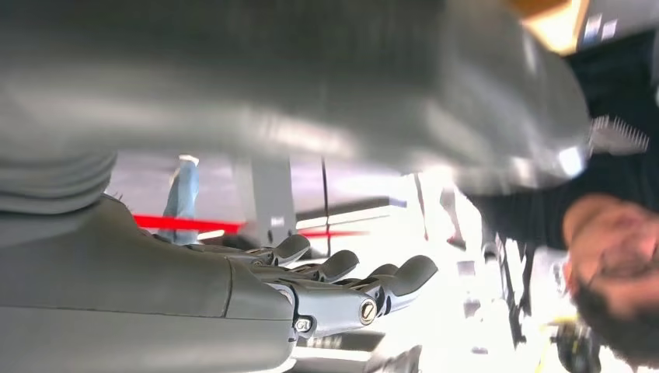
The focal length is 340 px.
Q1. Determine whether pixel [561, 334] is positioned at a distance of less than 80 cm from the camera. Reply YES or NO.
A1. NO

